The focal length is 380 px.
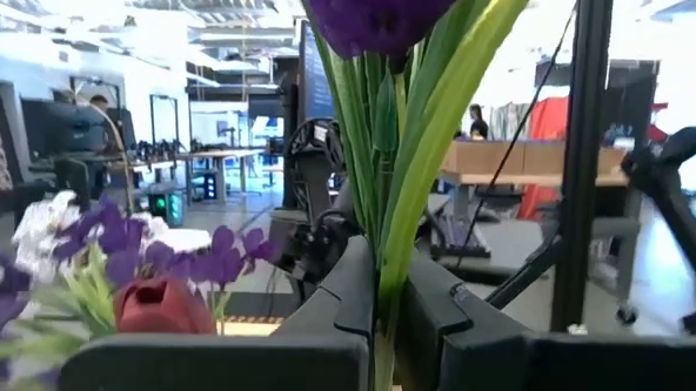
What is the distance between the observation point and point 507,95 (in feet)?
16.089

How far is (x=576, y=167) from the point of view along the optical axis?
1.774 feet

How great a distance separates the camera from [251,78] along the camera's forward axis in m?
5.538

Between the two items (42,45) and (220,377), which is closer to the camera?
(220,377)

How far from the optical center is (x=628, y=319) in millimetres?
2636

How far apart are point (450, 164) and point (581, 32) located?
2.047 meters

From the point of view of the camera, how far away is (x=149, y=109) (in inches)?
193.52

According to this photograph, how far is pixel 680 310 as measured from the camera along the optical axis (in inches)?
110.94

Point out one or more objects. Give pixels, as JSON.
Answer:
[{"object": "purple blossom", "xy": [377, 9]}]

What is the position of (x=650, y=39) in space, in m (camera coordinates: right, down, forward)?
(3.336, -1.725, 4.164)

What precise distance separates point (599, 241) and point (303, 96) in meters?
2.907

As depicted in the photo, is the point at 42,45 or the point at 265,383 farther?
the point at 42,45

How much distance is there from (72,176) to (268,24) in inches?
125.90

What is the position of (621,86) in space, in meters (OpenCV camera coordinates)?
(2.153, -0.862, 2.976)

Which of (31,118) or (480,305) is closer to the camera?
(480,305)

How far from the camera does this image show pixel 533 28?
482.3cm

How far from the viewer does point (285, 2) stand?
4.891 meters

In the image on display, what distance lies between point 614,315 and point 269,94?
4.872 m
